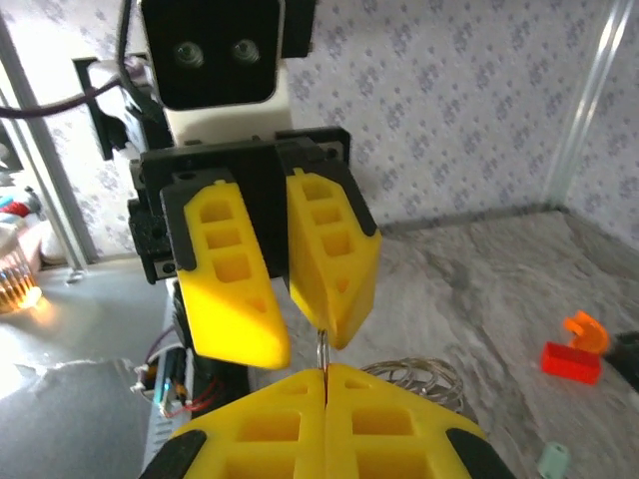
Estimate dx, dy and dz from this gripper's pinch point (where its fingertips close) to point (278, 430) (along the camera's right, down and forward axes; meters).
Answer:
(-0.009, 0.000, -0.020)

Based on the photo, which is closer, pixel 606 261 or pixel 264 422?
pixel 264 422

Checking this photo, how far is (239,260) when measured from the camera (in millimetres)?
120

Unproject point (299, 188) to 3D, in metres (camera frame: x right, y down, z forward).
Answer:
(-0.008, -0.019, 0.143)

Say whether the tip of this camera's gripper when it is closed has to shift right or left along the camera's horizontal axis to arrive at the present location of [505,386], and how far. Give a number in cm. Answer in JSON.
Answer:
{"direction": "right", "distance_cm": 23.3}

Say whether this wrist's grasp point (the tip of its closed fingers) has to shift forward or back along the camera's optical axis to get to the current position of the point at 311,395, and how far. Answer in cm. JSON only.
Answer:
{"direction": "back", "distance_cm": 1.7}

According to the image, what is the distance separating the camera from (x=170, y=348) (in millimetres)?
553

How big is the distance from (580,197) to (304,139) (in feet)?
2.966

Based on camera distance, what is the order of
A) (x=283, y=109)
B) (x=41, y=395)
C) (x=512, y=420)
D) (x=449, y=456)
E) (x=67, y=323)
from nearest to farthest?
1. (x=449, y=456)
2. (x=283, y=109)
3. (x=512, y=420)
4. (x=41, y=395)
5. (x=67, y=323)

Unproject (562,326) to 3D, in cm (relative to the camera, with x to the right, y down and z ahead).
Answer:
(35.9, 12.9, 57.5)

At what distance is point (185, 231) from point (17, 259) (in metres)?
0.637

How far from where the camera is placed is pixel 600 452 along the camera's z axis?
41.9 centimetres

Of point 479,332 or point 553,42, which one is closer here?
point 479,332

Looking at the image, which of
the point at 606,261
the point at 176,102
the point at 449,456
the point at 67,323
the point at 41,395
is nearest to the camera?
the point at 449,456

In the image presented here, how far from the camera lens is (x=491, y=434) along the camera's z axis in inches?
17.25

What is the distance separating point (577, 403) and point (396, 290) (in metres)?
0.283

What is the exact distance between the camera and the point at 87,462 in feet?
1.376

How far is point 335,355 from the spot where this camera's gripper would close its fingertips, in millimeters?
461

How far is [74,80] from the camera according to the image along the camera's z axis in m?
0.584

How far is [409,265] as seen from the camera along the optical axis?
2.322ft

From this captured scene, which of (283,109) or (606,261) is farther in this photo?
(606,261)

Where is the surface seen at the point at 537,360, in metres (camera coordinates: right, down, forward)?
(0.293, 0.163, 0.523)

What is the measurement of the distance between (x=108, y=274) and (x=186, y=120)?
0.642 metres

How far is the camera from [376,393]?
76mm

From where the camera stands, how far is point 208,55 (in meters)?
0.133

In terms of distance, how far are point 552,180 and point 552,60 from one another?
27.0 cm

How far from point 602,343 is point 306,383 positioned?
0.594m
